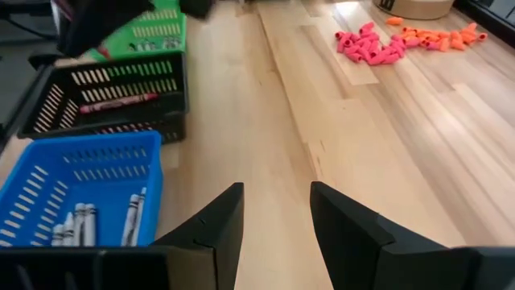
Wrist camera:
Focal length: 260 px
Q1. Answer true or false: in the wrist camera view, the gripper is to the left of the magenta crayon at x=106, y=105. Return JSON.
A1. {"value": "false"}

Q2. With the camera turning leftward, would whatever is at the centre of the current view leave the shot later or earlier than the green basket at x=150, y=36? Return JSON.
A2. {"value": "earlier"}

